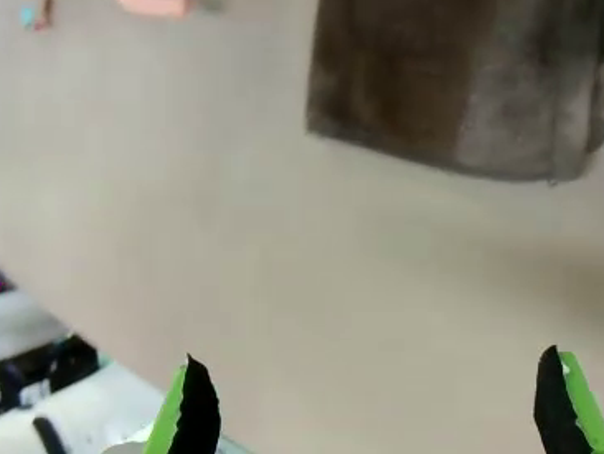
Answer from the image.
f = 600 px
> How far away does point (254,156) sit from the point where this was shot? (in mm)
374 millimetres
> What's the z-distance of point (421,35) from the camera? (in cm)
27.1 centimetres
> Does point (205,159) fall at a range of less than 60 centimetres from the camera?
Yes
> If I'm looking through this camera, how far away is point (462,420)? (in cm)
31.7 centimetres
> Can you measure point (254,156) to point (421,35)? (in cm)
14.1 centimetres
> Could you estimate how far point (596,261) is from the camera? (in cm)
25.2 centimetres
